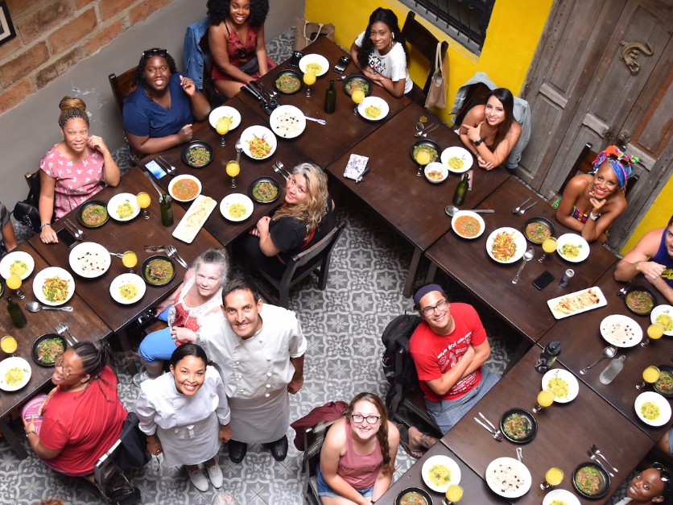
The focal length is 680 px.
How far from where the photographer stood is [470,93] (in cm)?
586

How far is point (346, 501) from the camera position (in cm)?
411

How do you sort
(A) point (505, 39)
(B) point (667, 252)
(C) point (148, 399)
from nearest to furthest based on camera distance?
(C) point (148, 399)
(B) point (667, 252)
(A) point (505, 39)

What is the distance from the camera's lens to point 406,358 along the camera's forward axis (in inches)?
176

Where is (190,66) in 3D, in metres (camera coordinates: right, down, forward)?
(-1.34, -1.70, 6.23)

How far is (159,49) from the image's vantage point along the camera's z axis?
545 centimetres

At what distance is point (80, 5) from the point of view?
535 cm

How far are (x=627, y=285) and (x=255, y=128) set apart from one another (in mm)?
3038

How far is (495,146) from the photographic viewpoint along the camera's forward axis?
226 inches

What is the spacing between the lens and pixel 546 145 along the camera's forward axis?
6.07 metres

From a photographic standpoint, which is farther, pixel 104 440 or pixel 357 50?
pixel 357 50

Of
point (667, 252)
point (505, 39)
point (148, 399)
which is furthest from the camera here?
point (505, 39)

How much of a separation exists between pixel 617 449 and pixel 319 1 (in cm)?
510

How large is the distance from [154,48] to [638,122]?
13.0 ft

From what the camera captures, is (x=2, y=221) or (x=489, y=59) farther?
(x=489, y=59)

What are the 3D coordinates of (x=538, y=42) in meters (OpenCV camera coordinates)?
(1.62, -1.68, 5.53)

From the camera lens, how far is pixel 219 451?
488 cm

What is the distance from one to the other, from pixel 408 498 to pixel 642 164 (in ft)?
10.6

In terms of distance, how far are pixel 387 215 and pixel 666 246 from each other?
76.1 inches

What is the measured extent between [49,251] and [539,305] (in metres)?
3.45

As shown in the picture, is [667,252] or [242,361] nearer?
[242,361]

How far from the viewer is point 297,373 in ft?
14.6

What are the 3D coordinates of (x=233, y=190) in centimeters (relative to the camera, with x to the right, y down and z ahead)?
(-78, -47, 515)
